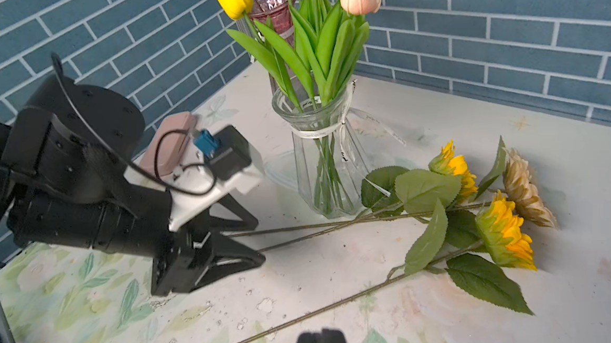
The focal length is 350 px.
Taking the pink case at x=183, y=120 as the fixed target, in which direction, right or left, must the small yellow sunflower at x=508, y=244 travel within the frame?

left

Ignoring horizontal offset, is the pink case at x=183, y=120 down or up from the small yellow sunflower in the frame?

up

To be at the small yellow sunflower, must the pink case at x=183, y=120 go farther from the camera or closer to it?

closer

